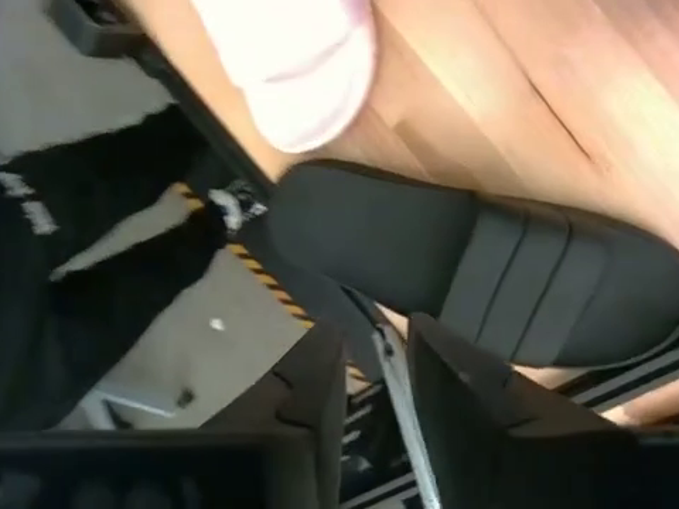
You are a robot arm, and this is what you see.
(1) Roughly how far is the black slide seen at <487, 269> from the spot at <640, 340> in the actual scene, in centimetres?
Solution: About 11.0 cm.
(2) Please verify whether the lens is less than 20 cm from the black slide seen at <487, 269>. True or false?
Solution: False.
(3) between the spot at <640, 340> and the spot at <235, 355> which is further from camera
Solution: The spot at <235, 355>.
(4) what is distance of the spot at <202, 354> to the camera
[centimetres]
Solution: About 158.2 cm.
(5) Depth of the spot at <85, 132> from the viewer, in centimetres?
Solution: About 145.0 cm.
(6) Note to self: check how much farther the spot at <597, 286> is from the camera than the spot at <456, 464>. [centimetres]
Solution: About 19.5 cm.
(7) Would you say the spot at <47, 85> lies more than 100 cm from where the camera is? True or false?
Solution: True.
